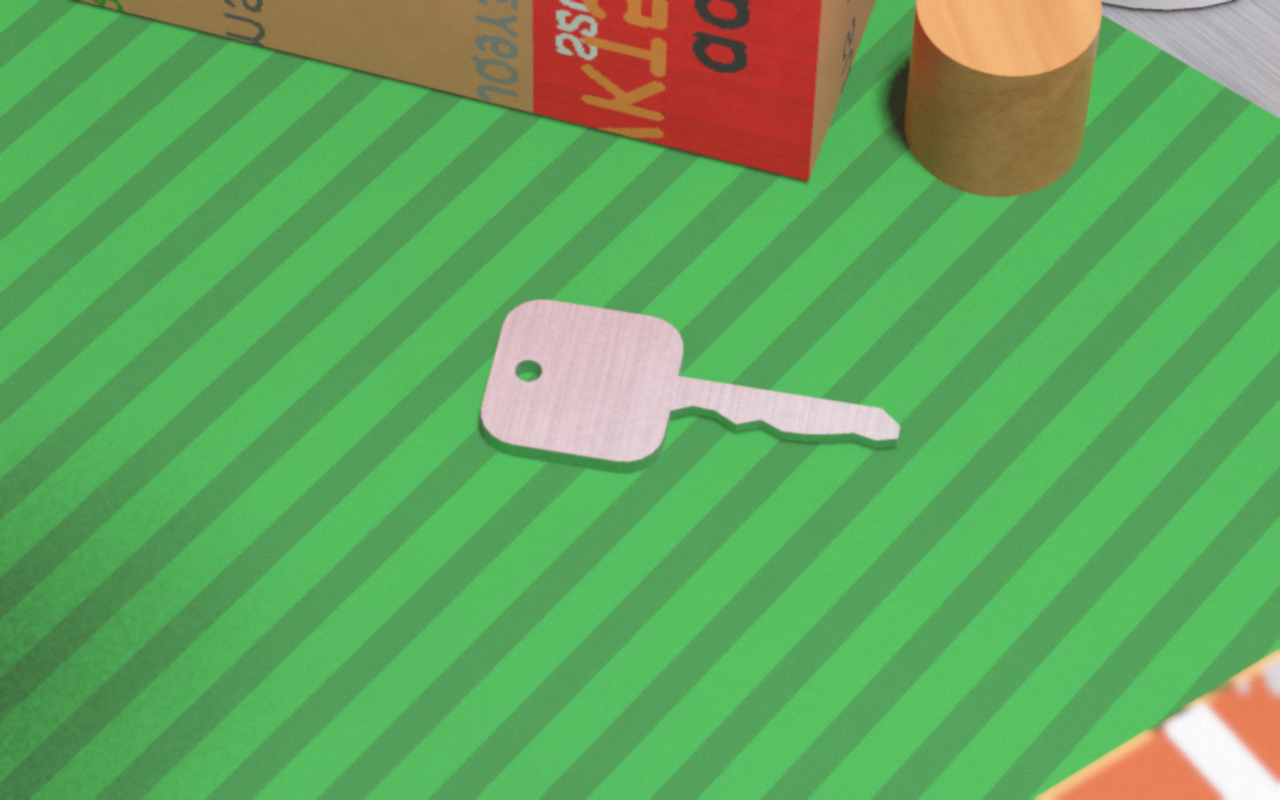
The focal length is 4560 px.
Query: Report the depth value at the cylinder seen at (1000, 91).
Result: 0.664 m
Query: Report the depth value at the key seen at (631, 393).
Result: 0.656 m
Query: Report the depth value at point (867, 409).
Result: 0.656 m
